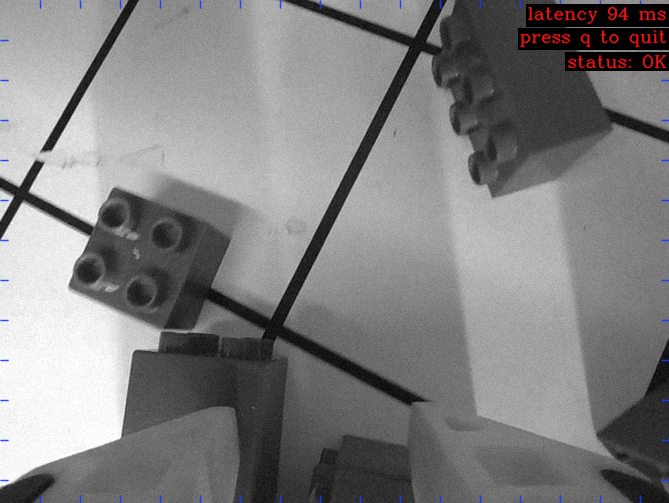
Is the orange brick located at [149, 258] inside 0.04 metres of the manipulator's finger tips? No
